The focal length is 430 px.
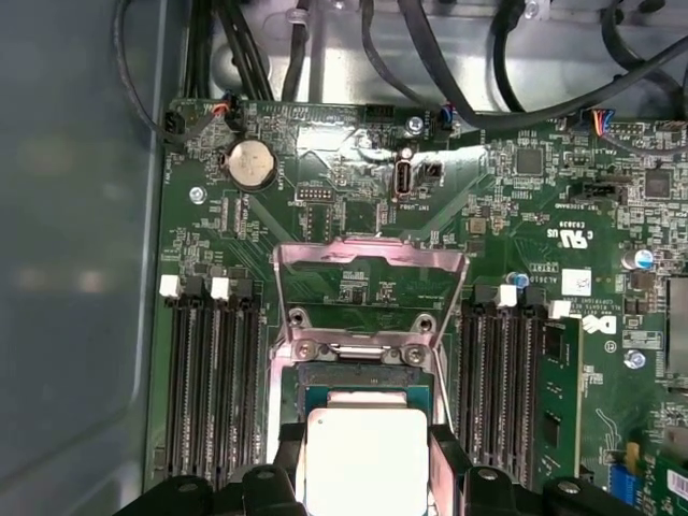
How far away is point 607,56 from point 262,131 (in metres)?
0.17

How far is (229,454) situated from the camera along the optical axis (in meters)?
0.18

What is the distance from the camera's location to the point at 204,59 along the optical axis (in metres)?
0.20

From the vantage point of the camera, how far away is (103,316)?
15.2 cm

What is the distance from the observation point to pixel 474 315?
18.3 cm

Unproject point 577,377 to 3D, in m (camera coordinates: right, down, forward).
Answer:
(0.085, 0.042, 0.152)

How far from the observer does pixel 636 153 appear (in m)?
0.17

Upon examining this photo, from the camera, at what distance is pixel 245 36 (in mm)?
199

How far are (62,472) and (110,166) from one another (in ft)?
0.34

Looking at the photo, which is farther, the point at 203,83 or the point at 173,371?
the point at 203,83

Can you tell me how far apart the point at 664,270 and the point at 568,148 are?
0.07m

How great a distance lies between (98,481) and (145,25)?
176 mm

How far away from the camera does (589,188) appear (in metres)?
0.18

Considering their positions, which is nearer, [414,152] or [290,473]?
[290,473]

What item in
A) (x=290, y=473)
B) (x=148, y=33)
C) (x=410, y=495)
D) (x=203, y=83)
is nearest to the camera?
(x=290, y=473)

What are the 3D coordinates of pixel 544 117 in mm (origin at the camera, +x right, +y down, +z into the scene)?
(87, -62, 183)

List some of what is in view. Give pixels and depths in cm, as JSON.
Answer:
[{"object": "open socket", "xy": [361, 375], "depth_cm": 15.7}, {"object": "cpu", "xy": [366, 449], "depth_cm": 14.6}]

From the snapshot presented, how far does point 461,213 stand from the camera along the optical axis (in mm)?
188
